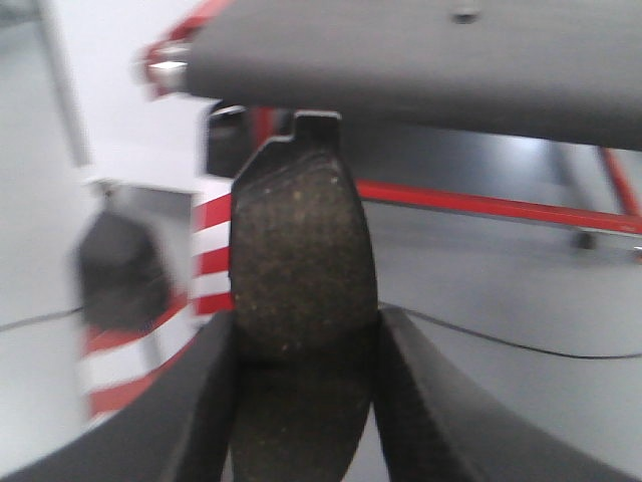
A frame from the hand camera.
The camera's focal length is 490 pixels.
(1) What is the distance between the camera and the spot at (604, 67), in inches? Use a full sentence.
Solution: The camera sees the spot at (604, 67) at a depth of 31.9 in.
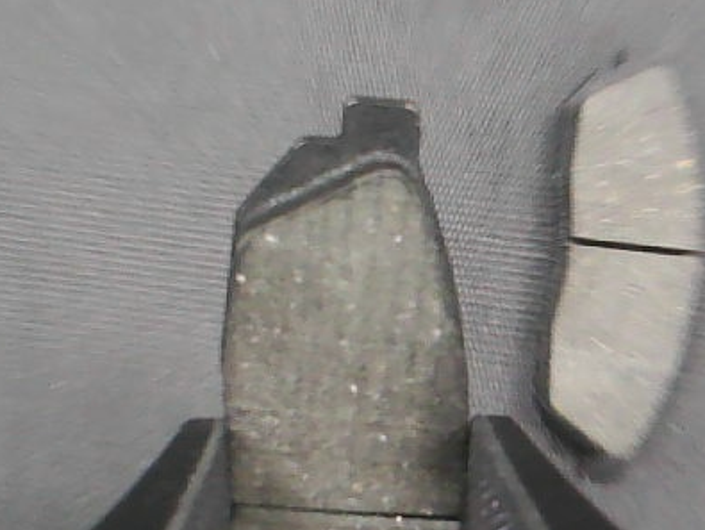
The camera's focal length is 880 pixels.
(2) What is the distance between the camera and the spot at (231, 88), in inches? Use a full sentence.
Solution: The camera sees the spot at (231, 88) at a depth of 10.2 in.
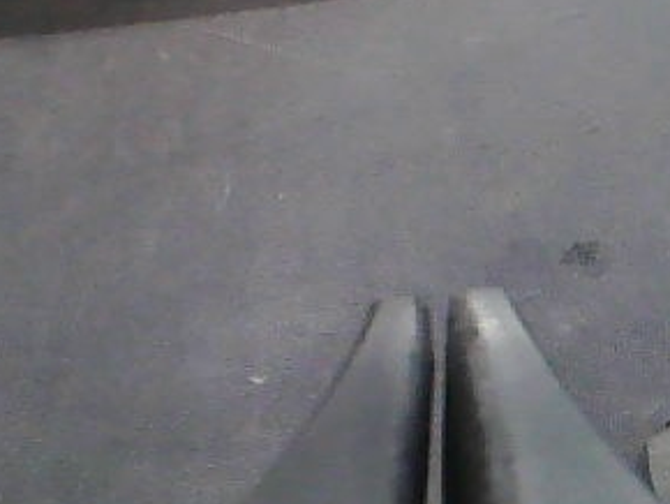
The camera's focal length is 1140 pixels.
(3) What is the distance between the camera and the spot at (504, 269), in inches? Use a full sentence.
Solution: The camera sees the spot at (504, 269) at a depth of 24.8 in.
